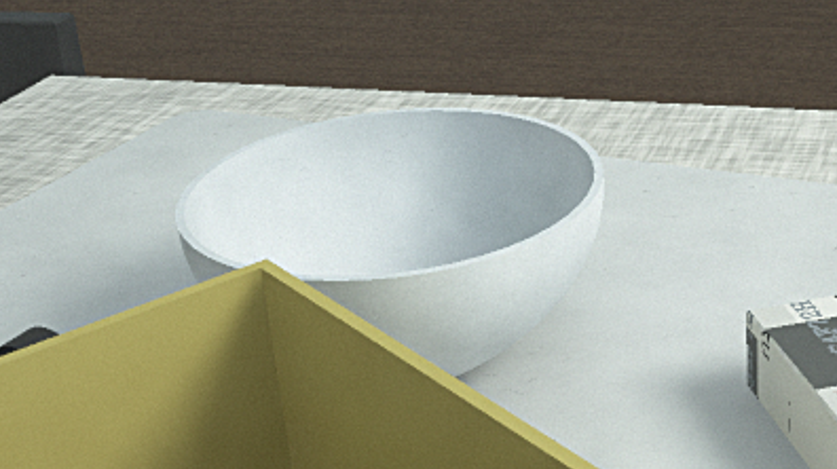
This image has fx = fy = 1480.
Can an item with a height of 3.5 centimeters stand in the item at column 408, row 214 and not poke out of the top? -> Yes.
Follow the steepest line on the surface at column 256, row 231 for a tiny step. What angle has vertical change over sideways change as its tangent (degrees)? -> 61°.
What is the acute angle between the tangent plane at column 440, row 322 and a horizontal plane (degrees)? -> 71°.
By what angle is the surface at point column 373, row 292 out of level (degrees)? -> 87°.
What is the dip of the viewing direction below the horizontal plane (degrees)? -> 25°.
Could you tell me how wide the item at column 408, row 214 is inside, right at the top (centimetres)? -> 13.5 centimeters.
